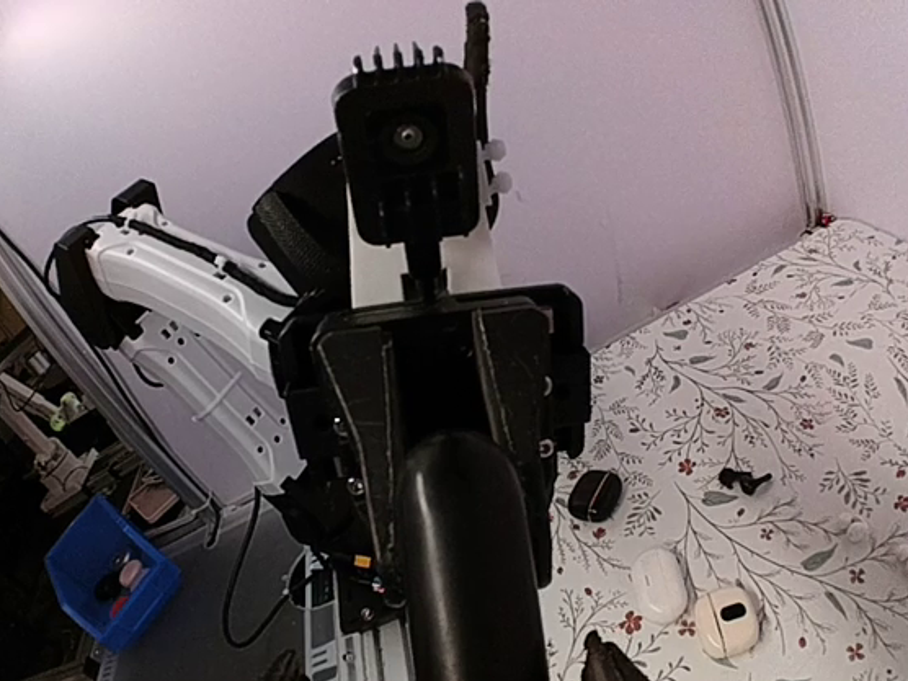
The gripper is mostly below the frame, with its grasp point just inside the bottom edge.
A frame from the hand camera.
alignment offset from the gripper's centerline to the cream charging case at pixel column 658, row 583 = 16.9 centimeters to the right, 21.3 centimeters down
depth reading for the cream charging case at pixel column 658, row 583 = 38.6 centimeters
